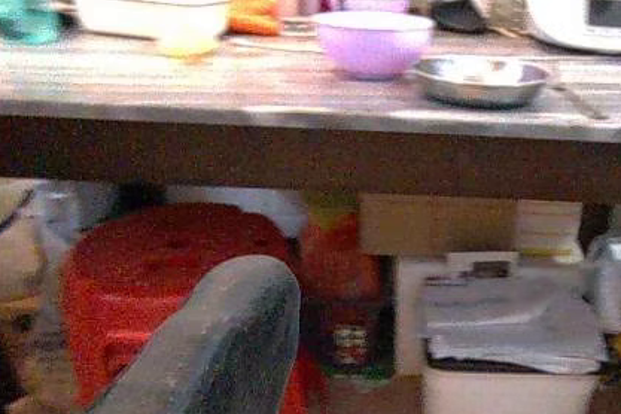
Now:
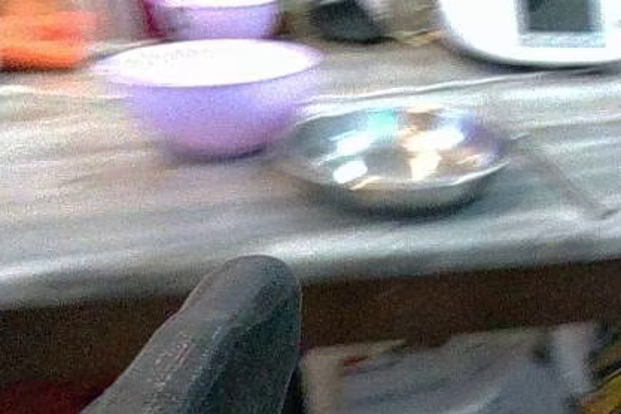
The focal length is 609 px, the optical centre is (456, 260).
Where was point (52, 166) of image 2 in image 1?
[275, 74]
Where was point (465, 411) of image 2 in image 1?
[518, 321]
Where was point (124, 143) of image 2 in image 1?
[313, 69]
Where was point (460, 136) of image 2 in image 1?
[521, 74]
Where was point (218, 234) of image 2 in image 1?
[371, 106]
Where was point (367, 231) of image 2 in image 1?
[454, 111]
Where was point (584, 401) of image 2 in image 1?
out of view
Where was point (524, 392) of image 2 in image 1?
[568, 316]
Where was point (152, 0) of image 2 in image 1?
out of view
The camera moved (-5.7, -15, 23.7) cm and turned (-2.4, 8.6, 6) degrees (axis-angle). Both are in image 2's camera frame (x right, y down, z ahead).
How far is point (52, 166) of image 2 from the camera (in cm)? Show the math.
Same point in image 1: (275, 74)
Lens distortion: small
Without the rotation = (275, 74) rotated by (2.4, -8.6, -6) degrees = (145, 60)
Disparity in y = 60 - 166 = -106 px
Pixels from centre = 60 - 260 = -200 px
Depth = (focal length * move down - pixels from centre * move ahead) / disparity = (609 * (-15) - (-200) * 23.7) / (-106) = (-9135 - (-4740)) / (-106) = -4395 / (-106) = 41.5 cm
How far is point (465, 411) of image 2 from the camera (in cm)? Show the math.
Same point in image 1: (518, 321)
Lens distortion: small
Without the rotation = (518, 321) rotated by (2.4, -8.6, -6) degrees = (431, 293)
Disparity in y = 293 - 411 = -118 px
Pixels from centre = 293 - 260 = 33 px
Depth = (focal length * move down - pixels from centre * move ahead) / disparity = (609 * (-15) - 33 * 23.7) / (-118) = (-9135 - 782.1) / (-118) = -9917.1 / (-118) = 84.0 cm
